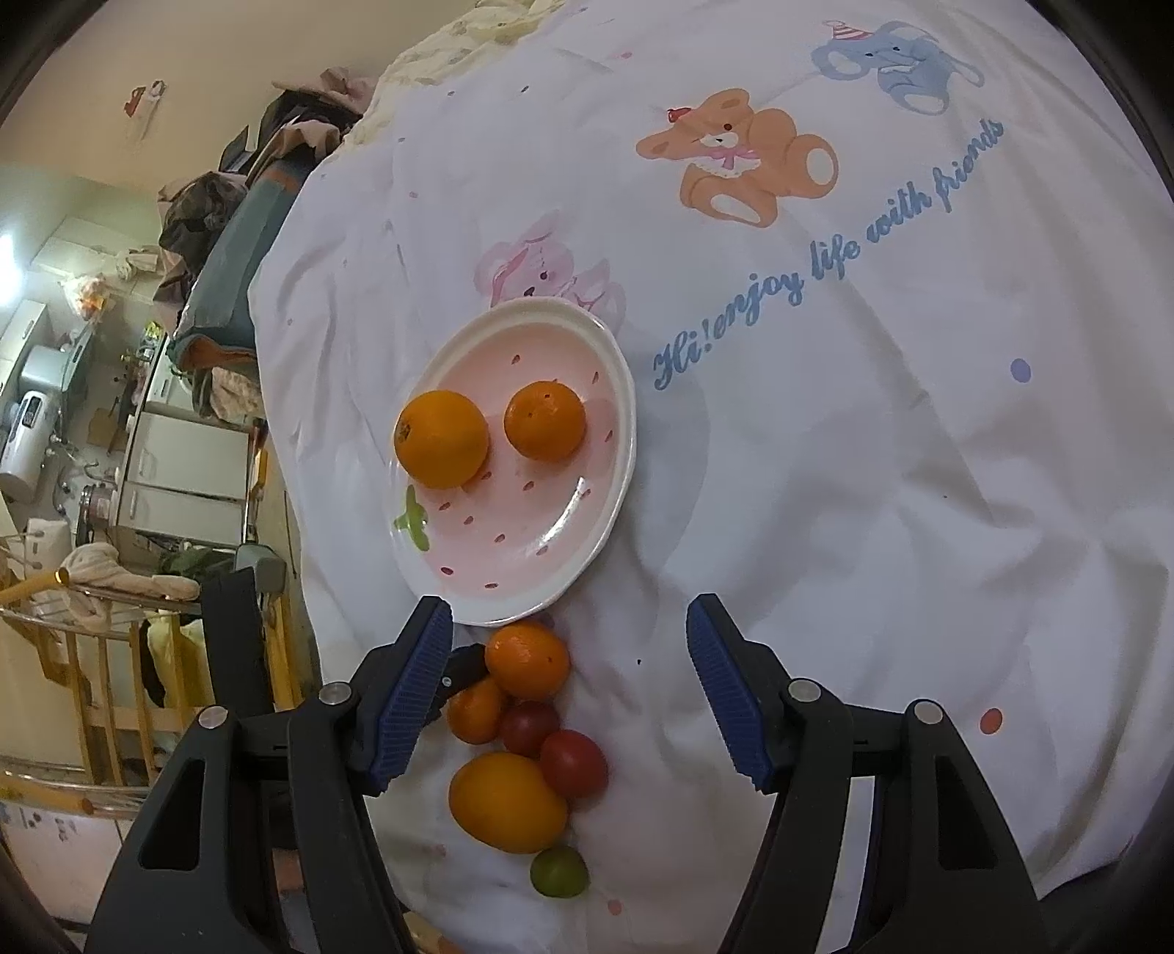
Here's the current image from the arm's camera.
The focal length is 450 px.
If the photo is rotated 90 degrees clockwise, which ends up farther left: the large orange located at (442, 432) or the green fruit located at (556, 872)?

the green fruit

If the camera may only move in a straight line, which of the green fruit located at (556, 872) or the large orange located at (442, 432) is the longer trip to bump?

the large orange

